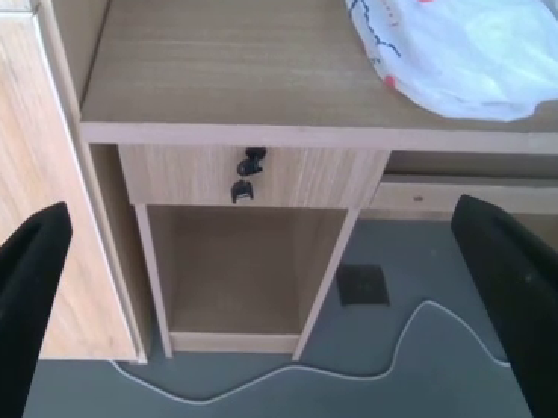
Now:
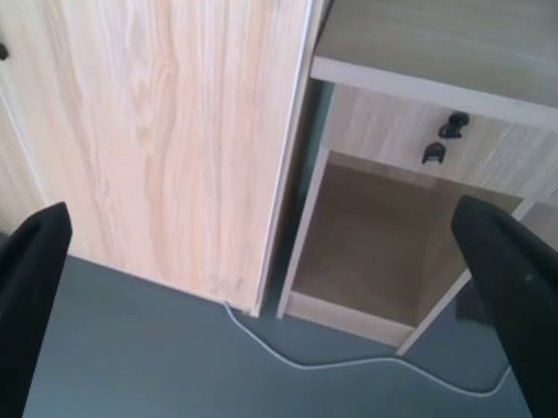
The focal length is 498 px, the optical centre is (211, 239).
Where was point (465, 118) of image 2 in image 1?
[260, 151]
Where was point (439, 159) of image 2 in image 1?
[249, 195]
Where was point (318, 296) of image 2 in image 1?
[199, 330]
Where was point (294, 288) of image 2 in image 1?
[171, 329]
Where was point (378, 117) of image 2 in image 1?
[175, 165]
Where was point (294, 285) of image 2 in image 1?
[170, 327]
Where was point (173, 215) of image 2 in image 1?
hidden
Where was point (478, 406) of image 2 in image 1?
[378, 390]
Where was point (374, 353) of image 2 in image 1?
[271, 366]
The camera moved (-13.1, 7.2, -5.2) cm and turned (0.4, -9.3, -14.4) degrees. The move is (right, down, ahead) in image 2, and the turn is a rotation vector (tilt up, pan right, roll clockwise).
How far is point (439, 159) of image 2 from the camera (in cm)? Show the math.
In image 1: (249, 195)
Lens distortion: small
Corrected for the turn = (249, 195) rotated by (-0.4, 9.3, 14.4) degrees = (341, 219)
Shift in x = 341 − 439 = -98 px
Pixels from centre = 341 − 211 = 130 px
Depth = (focal length × move right − pixels from centre × move ahead) / shift = (498 × (-13.1) − 130 × (-5.2)) / (-98) = (-6523.8 − (-676)) / (-98) = -5847.8 / (-98) = 59.7 cm
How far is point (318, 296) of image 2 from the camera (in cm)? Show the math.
In image 1: (199, 330)
Lens distortion: small
Corrected for the turn = (199, 330) rotated by (-0.4, 9.3, 14.4) degrees = (256, 338)
Shift in x = 256 − 318 = -62 px
Pixels from centre = 256 − 211 = 45 px
Depth = (focal length × move right − pixels from centre × move ahead) / shift = (498 × (-13.1) − 45 × (-5.2)) / (-62) = (-6523.8 − (-234)) / (-62) = -6289.8 / (-62) = 101.4 cm
